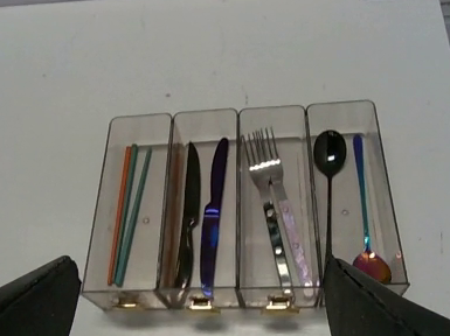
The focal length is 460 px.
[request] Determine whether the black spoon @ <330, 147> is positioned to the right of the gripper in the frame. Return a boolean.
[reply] true
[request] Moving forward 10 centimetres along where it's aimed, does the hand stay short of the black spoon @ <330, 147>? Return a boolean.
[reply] true
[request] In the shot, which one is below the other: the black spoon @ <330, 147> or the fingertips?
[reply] the fingertips
